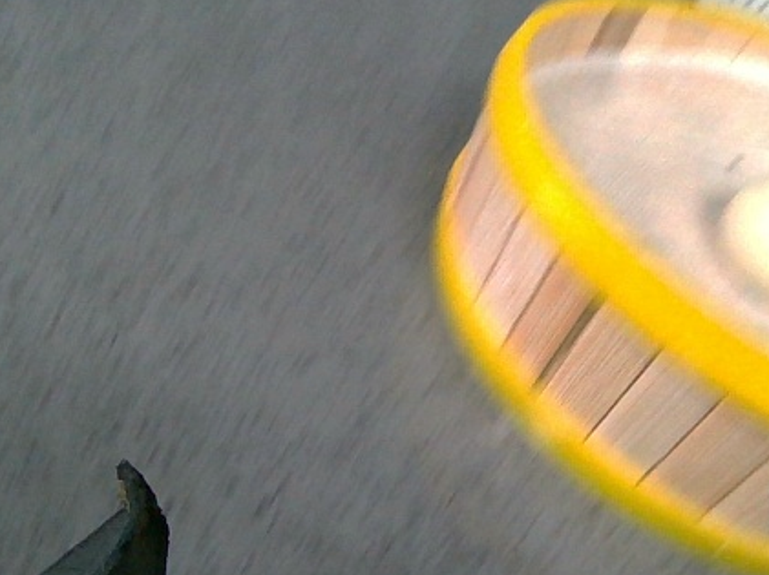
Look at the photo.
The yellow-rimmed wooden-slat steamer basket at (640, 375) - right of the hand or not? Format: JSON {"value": true}
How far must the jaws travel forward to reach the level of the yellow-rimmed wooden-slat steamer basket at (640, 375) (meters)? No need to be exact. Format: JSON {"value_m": 0.07}
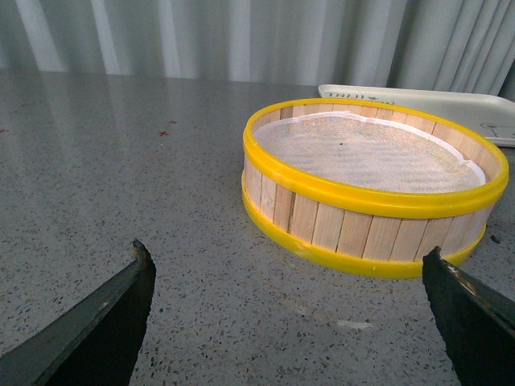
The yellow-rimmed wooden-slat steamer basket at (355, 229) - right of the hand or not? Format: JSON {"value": true}
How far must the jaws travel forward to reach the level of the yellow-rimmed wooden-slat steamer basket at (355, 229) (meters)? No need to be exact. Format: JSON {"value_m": 0.09}
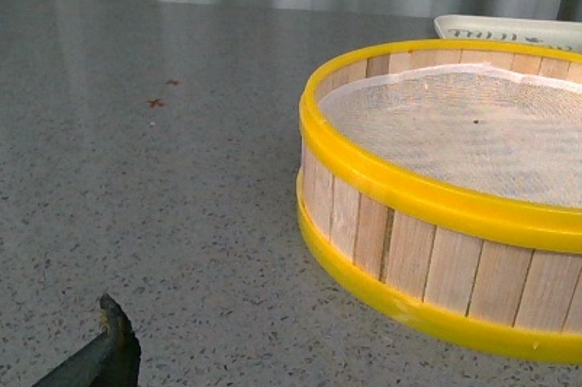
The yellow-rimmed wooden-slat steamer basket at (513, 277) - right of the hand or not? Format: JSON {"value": true}
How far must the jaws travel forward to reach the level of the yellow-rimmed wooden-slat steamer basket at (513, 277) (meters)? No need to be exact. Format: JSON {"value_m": 0.09}
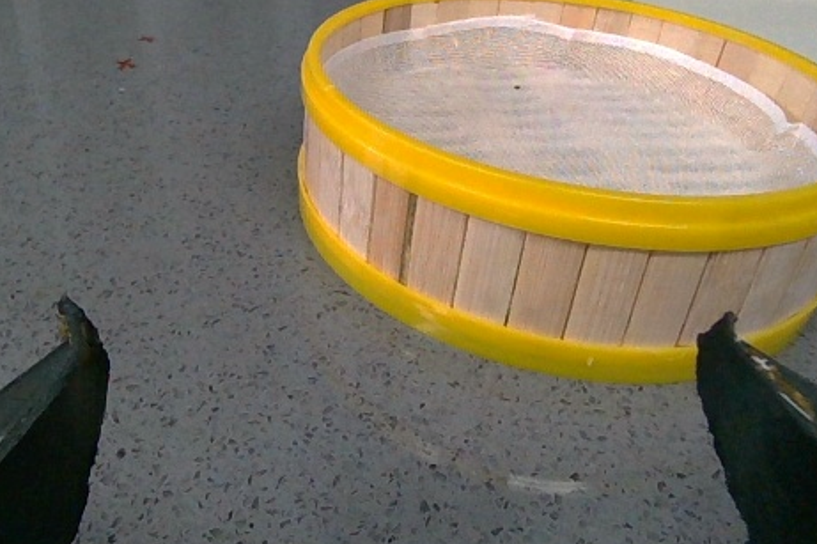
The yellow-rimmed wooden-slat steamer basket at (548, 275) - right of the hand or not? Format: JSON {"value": true}
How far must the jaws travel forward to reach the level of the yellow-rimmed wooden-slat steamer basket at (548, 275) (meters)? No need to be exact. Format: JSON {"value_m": 0.09}
